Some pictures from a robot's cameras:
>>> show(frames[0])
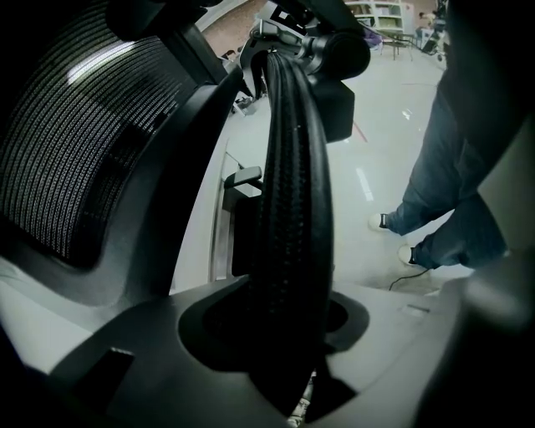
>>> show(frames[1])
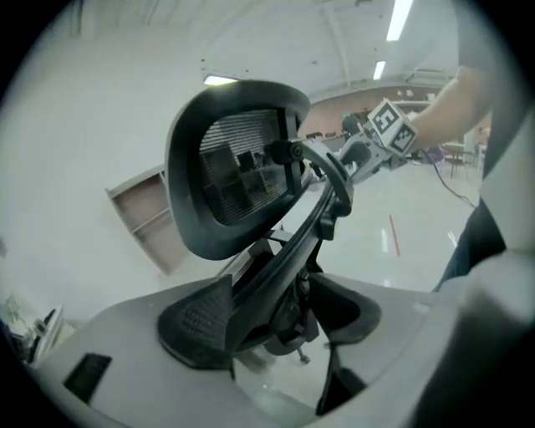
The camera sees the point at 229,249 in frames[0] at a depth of 100 centimetres.
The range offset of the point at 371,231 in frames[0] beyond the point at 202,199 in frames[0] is 16 centimetres.
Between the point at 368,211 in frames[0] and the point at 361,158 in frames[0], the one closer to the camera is the point at 368,211 in frames[0].
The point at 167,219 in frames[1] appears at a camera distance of 82 centimetres.
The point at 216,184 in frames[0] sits 65 centimetres from the camera.
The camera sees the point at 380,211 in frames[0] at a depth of 80 centimetres.
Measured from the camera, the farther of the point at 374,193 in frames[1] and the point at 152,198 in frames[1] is the point at 374,193 in frames[1].
